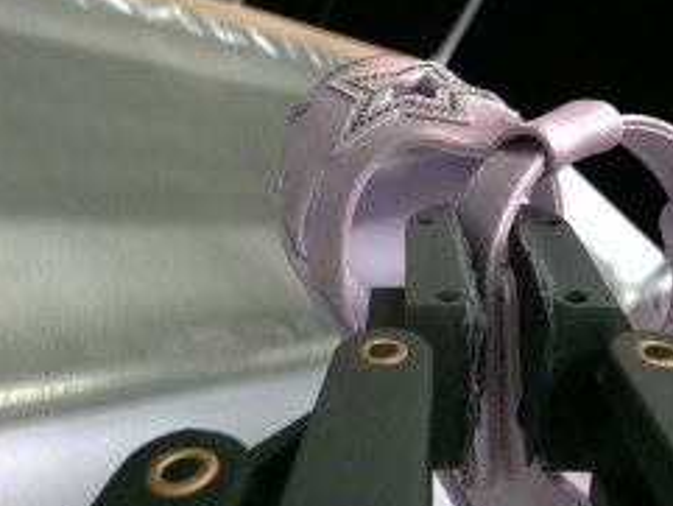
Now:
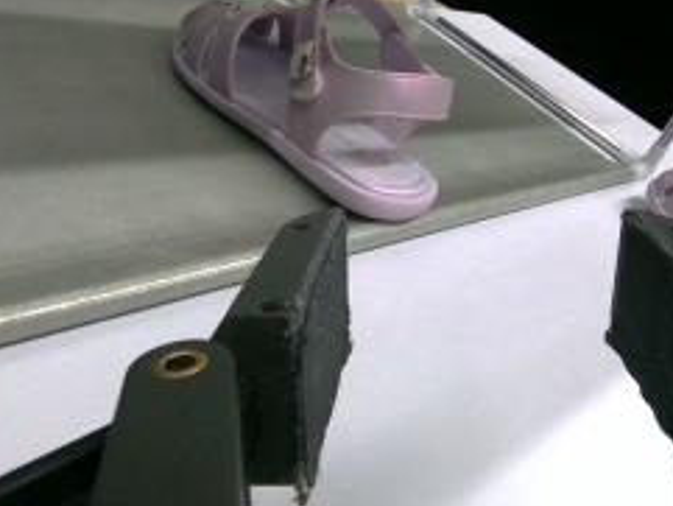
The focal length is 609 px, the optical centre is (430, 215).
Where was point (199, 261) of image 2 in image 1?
[21, 379]
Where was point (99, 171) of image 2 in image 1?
out of view
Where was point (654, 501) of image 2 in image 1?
out of view
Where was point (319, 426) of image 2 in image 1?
on the gripper
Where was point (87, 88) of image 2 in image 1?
out of view
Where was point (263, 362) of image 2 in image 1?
on the gripper
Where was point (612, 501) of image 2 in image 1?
out of view
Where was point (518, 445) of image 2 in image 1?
out of view
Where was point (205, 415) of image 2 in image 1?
on the gripper
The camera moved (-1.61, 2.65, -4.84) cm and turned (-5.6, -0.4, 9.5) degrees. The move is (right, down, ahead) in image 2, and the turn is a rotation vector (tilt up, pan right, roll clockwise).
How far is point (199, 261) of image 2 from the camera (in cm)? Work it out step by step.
Match in image 1: (21, 379)
Lens distortion: small
Without the rotation = (21, 379) rotated by (5.6, 0.4, -9.5) degrees = (64, 379)
Shift in x = 64 − 199 = -135 px
Pixels from centre = 64 − 430 = -366 px
Depth = (focal length × move right − pixels from centre × move ahead) ÷ shift = (609 × (-1.61) − (-366) × (-4.84)) ÷ (-135) = (-980.49 − 1771.44) ÷ (-135) = -2751.93 ÷ (-135) = 20.4 cm
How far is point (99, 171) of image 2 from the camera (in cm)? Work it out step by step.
Match in image 1: out of view, so can't triangulate
Depth by eye ≈ 22.4 cm
